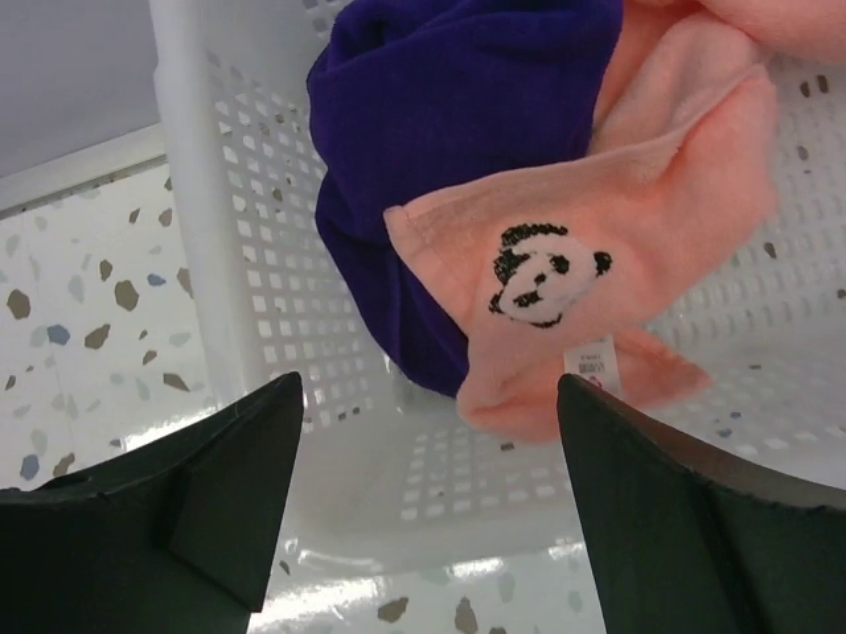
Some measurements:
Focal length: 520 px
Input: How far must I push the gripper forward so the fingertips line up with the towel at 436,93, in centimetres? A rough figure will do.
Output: Still 11 cm.
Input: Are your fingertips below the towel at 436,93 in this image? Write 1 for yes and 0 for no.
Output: 1.
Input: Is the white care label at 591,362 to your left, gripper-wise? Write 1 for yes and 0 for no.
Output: 0
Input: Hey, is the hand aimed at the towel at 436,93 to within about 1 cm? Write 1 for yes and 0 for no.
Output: 0
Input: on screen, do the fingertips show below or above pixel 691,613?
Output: In the 2D image, the fingertips are above pixel 691,613.
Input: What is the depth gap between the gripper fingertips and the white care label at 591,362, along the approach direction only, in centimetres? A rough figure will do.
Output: I'd say 6 cm.
